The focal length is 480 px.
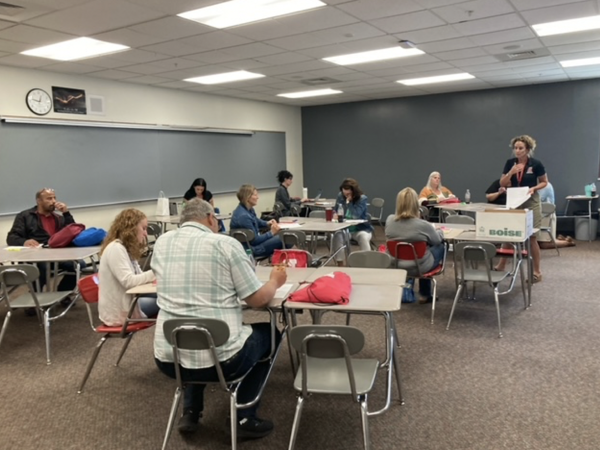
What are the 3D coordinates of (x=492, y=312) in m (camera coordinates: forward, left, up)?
(4.52, -1.80, -0.82)

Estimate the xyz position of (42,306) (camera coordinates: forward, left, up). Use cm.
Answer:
(368, 196, -62)

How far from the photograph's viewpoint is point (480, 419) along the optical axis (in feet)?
8.77

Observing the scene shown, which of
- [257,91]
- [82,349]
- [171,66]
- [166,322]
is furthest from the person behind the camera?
[257,91]

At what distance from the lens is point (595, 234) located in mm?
8419

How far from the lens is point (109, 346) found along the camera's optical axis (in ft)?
12.8

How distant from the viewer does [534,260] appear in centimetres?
542

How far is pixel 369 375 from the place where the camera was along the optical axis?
2.25 metres

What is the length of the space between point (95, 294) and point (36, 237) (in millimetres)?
2248

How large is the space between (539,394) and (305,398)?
1641 millimetres

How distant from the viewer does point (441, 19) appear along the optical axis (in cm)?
462

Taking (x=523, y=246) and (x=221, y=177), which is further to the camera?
(x=221, y=177)

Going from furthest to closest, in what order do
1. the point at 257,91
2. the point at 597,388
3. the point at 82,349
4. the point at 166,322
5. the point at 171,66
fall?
the point at 257,91, the point at 171,66, the point at 82,349, the point at 597,388, the point at 166,322

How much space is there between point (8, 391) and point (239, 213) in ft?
8.92

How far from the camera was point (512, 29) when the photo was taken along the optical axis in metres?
5.03

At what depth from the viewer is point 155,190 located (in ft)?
26.2

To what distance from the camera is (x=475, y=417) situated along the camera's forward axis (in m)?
2.69

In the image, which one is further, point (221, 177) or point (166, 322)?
point (221, 177)

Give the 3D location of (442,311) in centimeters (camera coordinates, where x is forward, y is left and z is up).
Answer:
(459, -136, -83)

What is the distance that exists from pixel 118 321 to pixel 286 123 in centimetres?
864

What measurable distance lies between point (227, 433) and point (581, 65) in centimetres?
742

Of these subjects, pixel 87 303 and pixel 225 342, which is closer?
pixel 225 342

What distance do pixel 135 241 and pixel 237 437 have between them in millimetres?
1449
